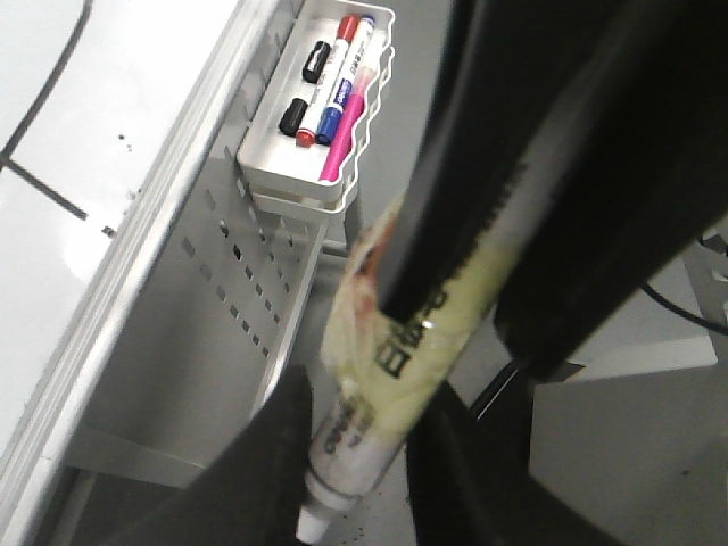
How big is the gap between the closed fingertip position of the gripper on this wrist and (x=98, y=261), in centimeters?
17.0

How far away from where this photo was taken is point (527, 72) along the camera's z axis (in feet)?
0.218

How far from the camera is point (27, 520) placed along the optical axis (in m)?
0.209

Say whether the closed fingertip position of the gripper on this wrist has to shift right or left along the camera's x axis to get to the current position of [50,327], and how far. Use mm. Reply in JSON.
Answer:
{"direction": "left", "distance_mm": 125}

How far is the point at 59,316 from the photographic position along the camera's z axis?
0.229 meters

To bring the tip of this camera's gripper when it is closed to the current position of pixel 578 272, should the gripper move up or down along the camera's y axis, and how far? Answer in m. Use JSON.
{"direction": "up", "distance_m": 0.030}

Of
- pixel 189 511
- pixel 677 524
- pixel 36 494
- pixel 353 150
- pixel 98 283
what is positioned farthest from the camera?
pixel 677 524

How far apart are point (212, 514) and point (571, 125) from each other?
0.066m

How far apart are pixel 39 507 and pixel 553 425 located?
72.1 centimetres

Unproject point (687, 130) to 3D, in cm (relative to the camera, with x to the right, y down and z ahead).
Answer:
(3.9, -1.4, 6.8)

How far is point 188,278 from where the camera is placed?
403 millimetres

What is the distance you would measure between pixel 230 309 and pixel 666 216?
46.0 centimetres

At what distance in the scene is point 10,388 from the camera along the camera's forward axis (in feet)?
0.703

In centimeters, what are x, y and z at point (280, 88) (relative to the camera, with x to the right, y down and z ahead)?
(-7.4, -14.2, 49.4)

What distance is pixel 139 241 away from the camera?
0.817 ft

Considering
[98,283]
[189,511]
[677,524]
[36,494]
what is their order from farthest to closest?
[677,524] → [98,283] → [36,494] → [189,511]

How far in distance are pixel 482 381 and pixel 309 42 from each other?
770 mm

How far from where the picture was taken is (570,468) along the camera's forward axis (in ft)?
2.356

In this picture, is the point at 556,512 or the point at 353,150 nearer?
the point at 556,512

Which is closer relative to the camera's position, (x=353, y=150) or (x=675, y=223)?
(x=675, y=223)

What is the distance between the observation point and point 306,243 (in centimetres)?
72.6

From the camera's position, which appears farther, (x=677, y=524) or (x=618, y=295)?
(x=677, y=524)

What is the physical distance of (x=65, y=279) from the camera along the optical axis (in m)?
0.232

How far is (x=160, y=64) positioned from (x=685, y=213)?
0.857 feet

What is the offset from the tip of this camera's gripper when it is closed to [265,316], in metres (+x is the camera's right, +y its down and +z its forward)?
(-0.108, 0.040, 0.498)

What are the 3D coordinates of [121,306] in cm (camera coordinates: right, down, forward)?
(-10.3, 2.4, 23.9)

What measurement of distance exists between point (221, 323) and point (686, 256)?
38.9 cm
